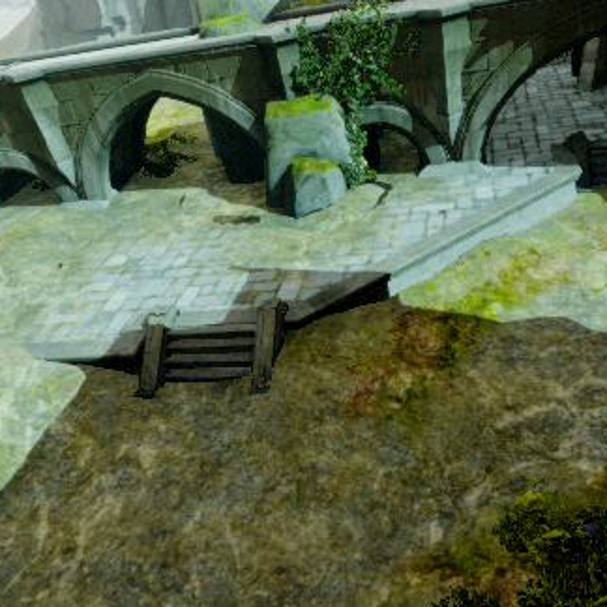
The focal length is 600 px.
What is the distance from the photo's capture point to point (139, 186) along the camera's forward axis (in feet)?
84.0

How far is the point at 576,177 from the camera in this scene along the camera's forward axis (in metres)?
18.6

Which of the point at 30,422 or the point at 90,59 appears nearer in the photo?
the point at 30,422

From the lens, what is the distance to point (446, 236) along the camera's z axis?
16.8 metres

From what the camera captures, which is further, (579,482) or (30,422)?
(30,422)

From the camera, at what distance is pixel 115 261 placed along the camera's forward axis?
2012 cm

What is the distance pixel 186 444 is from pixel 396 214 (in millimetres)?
9718

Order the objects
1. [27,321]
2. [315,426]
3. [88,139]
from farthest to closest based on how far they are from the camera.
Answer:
[88,139] → [27,321] → [315,426]

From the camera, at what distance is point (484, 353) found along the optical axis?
45.8ft

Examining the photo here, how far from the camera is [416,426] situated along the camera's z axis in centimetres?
1262

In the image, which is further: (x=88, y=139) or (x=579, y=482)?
(x=88, y=139)

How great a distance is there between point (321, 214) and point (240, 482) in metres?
10.1

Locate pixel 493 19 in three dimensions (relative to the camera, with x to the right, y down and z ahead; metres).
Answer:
(5.72, -8.32, 18.11)

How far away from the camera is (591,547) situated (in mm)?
8740

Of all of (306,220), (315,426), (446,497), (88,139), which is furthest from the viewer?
(88,139)

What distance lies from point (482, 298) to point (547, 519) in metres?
6.95

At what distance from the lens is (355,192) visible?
20.4m

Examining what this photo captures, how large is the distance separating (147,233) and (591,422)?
617 inches

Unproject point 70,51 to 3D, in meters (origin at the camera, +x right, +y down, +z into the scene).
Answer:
(-8.89, -9.65, 25.41)

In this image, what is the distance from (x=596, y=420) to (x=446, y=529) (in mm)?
4016

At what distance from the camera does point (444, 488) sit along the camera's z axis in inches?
449

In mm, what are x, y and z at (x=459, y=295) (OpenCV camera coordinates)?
(4264, -185, 15863)

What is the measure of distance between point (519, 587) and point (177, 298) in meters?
11.8
